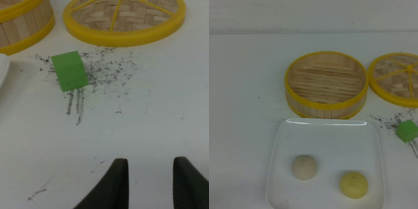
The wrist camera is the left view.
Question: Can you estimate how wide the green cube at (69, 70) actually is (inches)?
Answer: 1.4 in

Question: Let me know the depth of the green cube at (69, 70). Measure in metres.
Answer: 0.325 m

